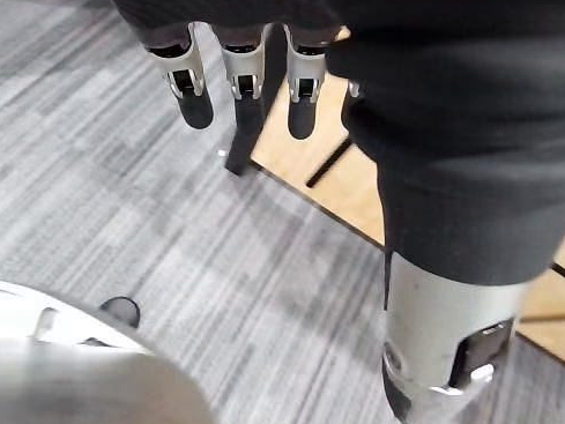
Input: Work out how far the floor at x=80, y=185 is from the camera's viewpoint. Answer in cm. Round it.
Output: 60 cm.
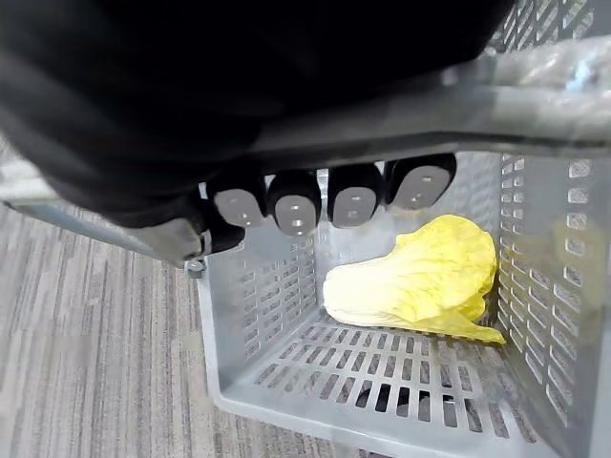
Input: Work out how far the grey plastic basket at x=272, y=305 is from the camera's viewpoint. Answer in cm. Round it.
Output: 31 cm.
